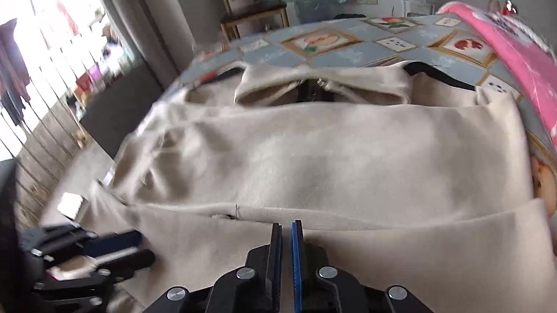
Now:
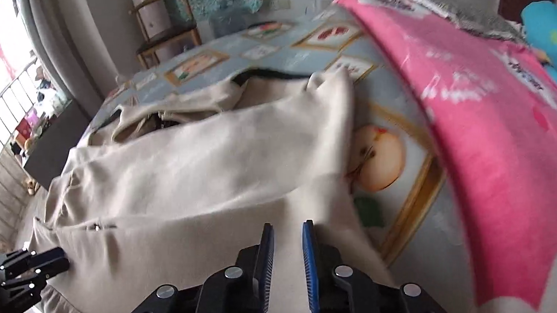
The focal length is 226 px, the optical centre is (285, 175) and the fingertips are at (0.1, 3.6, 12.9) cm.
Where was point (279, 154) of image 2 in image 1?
[482, 168]
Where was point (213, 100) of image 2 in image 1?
[391, 85]
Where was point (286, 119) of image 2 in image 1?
[474, 131]
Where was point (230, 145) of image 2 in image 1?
[435, 145]
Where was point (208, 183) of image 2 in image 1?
[418, 185]
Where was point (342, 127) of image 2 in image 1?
[525, 155]
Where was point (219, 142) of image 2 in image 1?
[421, 138]
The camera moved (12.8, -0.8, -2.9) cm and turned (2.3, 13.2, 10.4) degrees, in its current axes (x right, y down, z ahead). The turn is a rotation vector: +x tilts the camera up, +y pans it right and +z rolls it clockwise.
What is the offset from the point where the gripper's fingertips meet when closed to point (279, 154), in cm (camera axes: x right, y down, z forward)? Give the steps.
In image 1: (482, 168)
Lens distortion: too large to triangulate
Depth ~ 19.2 cm
Right of the camera = (x - centre x) * depth / focal length = (279 - 285) * 19.2 / 226 = -0.5 cm
Down from the camera = (y - centre y) * depth / focal length = (154 - 175) * 19.2 / 226 = -1.8 cm
From the fingertips = (right, down, depth) - fingertips = (-0.5, -1.8, 19.2) - (0.1, 3.6, 12.9) = (-0.6, -5.4, 6.3) cm
Is that point where the fingertips would close? no
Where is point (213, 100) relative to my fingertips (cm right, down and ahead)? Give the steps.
In image 1: (391, 85)
Lens distortion: too large to triangulate
Depth ~ 24.7 cm
Right of the camera ~ -8.6 cm
Down from the camera ~ -8.8 cm
From the fingertips = (right, down, depth) - fingertips = (-8.6, -8.8, 24.7) - (0.1, 3.6, 12.9) = (-8.7, -12.4, 11.8) cm
Is that point where the fingertips would close? no
